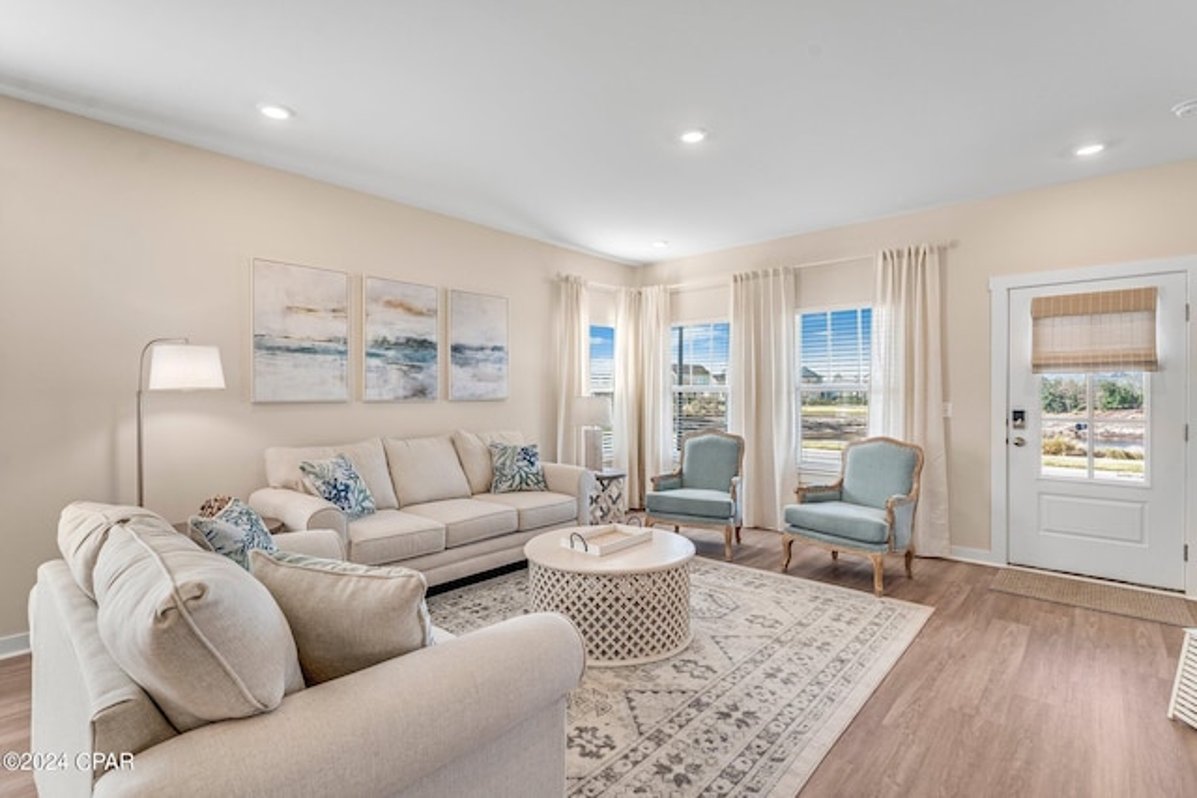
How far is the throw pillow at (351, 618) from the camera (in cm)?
123.4
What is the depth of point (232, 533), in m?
1.77
